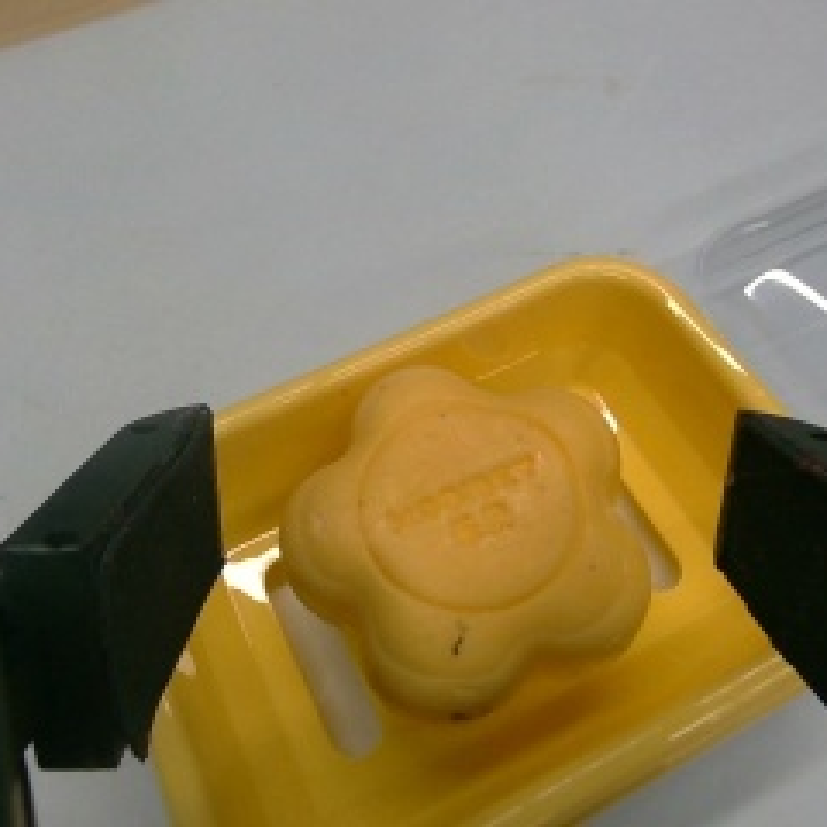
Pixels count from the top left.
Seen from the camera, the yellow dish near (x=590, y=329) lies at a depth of 168 mm.
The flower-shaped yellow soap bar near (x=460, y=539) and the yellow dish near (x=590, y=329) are 69 mm apart.
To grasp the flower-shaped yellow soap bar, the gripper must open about 60 mm.
